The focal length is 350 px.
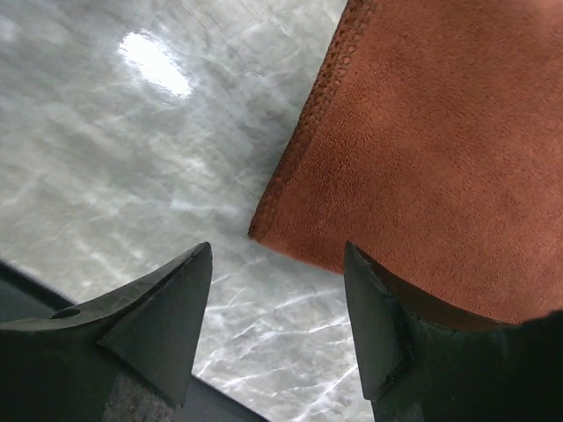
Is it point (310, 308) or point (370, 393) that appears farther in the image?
point (310, 308)

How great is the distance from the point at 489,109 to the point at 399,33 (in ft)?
0.17

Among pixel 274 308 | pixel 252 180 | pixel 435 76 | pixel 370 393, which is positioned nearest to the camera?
pixel 370 393

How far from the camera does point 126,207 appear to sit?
0.17 m

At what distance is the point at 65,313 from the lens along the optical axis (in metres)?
0.08

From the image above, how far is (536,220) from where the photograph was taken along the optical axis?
180mm

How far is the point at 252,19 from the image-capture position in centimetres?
14.0

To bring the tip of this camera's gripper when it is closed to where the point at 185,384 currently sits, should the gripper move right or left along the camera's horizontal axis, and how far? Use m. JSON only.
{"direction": "left", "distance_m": 0.029}

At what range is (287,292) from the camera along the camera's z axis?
8.14 inches

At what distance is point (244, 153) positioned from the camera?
0.17m

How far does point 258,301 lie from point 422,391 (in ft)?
0.50

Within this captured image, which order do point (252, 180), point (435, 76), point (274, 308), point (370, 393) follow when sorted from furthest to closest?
point (274, 308), point (252, 180), point (435, 76), point (370, 393)

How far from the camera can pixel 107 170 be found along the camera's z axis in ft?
0.54

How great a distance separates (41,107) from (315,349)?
20.4cm

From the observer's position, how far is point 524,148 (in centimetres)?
16.0

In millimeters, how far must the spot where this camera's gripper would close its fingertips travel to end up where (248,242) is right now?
43

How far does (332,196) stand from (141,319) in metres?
0.11

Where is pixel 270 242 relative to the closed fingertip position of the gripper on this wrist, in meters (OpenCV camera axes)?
(-0.004, -0.002, 0.027)

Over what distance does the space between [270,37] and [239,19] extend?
0.01 meters

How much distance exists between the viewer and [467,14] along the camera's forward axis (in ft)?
0.44

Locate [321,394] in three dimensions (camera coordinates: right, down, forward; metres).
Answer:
(0.024, 0.136, 0.253)

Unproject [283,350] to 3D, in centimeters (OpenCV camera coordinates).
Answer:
(-0.3, 9.4, 22.9)

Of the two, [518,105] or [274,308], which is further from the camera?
[274,308]

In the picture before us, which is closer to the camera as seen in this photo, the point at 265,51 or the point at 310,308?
the point at 265,51

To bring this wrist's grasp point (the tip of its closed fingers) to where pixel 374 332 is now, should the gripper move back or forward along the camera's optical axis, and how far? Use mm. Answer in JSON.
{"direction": "back", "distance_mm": 55}

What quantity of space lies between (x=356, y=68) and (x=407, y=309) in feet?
0.34

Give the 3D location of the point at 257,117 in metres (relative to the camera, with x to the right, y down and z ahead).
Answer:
(-0.014, -0.042, 0.158)
